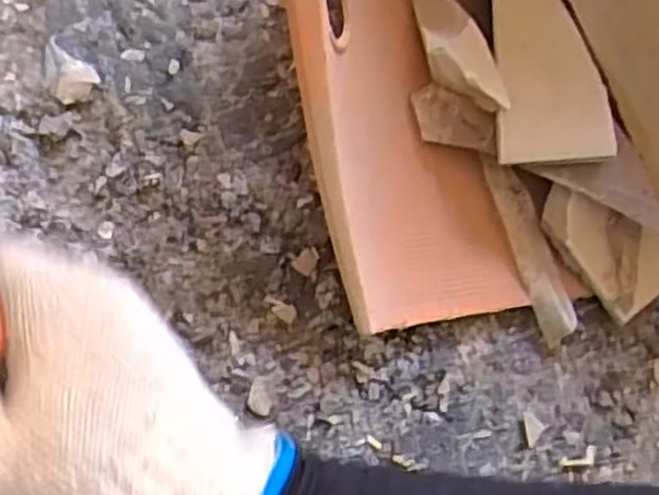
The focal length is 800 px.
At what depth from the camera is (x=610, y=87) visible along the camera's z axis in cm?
41.2

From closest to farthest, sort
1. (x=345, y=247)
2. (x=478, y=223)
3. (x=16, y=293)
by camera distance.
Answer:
(x=16, y=293) < (x=345, y=247) < (x=478, y=223)

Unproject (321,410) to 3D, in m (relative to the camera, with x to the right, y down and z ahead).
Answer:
(-0.004, 0.091, 0.452)

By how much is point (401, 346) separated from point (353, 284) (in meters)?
0.063

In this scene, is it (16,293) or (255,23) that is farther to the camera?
(255,23)

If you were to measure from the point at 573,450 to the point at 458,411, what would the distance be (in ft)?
0.241

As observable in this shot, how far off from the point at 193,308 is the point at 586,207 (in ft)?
0.728

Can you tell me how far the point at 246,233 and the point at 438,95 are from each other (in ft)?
0.423

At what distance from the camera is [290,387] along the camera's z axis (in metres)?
0.449

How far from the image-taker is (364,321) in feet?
1.398

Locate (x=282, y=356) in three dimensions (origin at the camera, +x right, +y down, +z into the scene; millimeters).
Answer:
(-26, 61, 449)

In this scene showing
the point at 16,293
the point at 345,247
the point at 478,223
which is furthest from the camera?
the point at 478,223

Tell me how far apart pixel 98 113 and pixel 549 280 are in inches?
10.46

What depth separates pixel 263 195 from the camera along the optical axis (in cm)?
44.8

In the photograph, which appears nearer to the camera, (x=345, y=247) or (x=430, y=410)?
(x=345, y=247)

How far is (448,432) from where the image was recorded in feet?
1.521

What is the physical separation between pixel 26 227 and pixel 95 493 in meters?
0.249

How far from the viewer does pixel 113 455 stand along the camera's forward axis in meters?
0.220

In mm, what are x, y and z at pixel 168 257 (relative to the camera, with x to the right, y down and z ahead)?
(-89, 5, 443)

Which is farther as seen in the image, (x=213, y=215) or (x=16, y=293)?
(x=213, y=215)

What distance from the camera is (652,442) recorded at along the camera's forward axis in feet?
1.564

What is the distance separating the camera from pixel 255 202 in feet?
1.466

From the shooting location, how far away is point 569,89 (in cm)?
41.1
